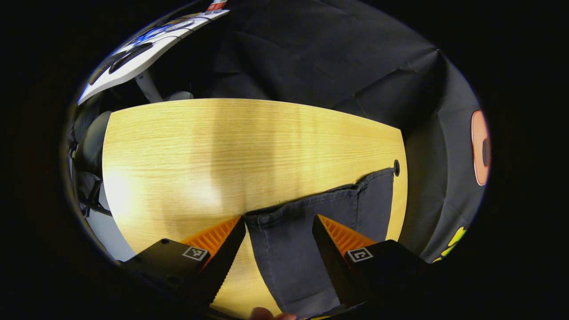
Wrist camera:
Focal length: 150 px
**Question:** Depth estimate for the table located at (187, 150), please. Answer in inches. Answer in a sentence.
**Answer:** The camera sees the table located at (187, 150) at a depth of 5.0in.

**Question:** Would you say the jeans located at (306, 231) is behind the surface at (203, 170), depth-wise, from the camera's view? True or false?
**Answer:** True

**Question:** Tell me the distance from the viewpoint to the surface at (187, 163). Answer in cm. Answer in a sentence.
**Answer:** The surface at (187, 163) lies at roughly 12.5cm from the camera.

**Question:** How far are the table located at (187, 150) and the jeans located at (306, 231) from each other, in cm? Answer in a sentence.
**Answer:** Going straight from the table located at (187, 150) to the jeans located at (306, 231) covers 18.5cm.

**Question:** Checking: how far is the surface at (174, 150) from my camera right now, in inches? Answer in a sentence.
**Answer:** From where the picture was taken, the surface at (174, 150) is about 4.7in away.

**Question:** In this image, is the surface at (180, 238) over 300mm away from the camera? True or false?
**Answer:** False

